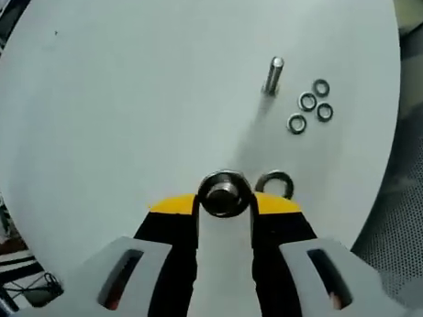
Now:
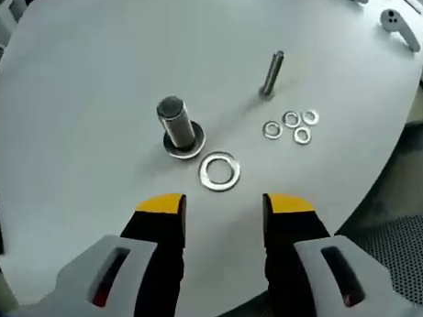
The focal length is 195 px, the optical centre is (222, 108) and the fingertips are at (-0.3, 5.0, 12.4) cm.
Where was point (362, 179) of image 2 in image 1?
[387, 117]
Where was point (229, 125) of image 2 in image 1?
[255, 143]
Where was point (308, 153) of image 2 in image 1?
[336, 124]
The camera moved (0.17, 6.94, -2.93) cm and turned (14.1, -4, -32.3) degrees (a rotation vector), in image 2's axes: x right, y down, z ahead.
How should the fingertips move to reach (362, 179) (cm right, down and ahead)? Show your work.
Match in image 1: (387, 117)
Lens distortion: too large to triangulate
Depth ≈ 15.8 cm
Right of the camera ≈ 15.0 cm
Down from the camera ≈ 7.5 cm
From the fingertips = (right, down, depth) - fingertips = (15.0, 7.5, 15.8) - (-0.3, 5.0, 12.4) = (15.3, 2.5, 3.4) cm
Between the fingers? no
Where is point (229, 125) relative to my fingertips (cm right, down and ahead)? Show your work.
Match in image 1: (255, 143)
Lens distortion: small
Without the rotation = (255, 143) rotated by (-14.1, 4, 32.3) degrees = (232, 212)
Shift in y = 212 - 125 = 87 px
Pixels from centre = 212 - 108 = 104 px
Depth = (focal length × move down - pixels from centre × move ahead) / shift = (195 × 6.94 - 104 × (-2.93)) / 87 = (1353.3 - (-304.72)) / 87 = 1658.02 / 87 = 19.1 cm
Right of the camera = (x - centre x) × depth / focal length = (229 - 222) × 19.1 / 195 = 0.7 cm
Down from the camera = (y - centre y) × depth / focal length = (125 - 108) × 19.1 / 195 = 1.7 cm
From the fingertips = (right, down, depth) - fingertips = (0.7, 1.7, 19.1) - (-0.3, 5.0, 12.4) = (1.0, -3.3, 6.7) cm
Between the fingers? no
